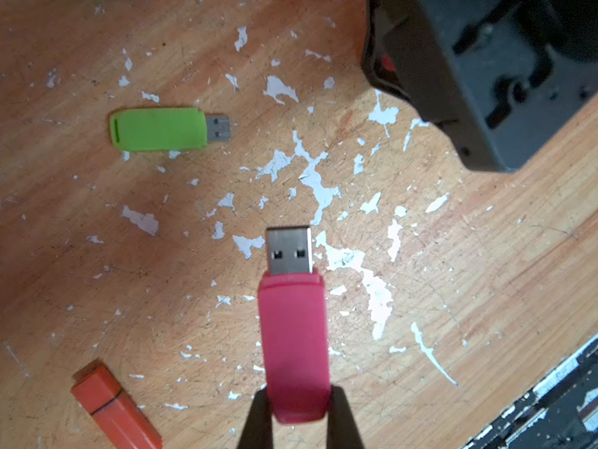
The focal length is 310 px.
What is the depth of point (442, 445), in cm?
20.0
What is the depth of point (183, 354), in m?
0.170
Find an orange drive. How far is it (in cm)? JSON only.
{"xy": [117, 413], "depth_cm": 16.1}
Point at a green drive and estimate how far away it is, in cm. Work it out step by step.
Location: (158, 128)
Opposite edges: (109, 130), (229, 128)
Span in pixels = √((229 − 109)² + (130 − 128)²) = 120 px
Physical span ≈ 5.6 cm
Distance = focal length × physical span ÷ span in pixels = 310 × 5.6 ÷ 120 = 14.5 cm
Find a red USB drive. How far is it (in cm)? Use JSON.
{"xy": [294, 345], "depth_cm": 8.3}
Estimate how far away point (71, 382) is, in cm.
16.3
